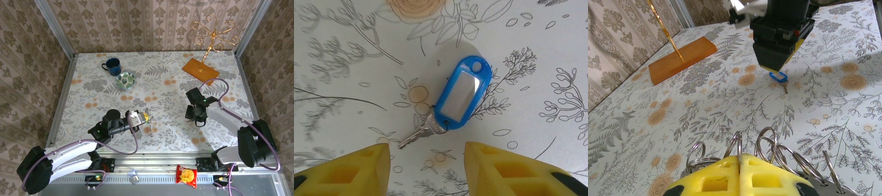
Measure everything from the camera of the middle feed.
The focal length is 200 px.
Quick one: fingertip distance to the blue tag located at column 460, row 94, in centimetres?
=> Estimated at 4.3 cm.
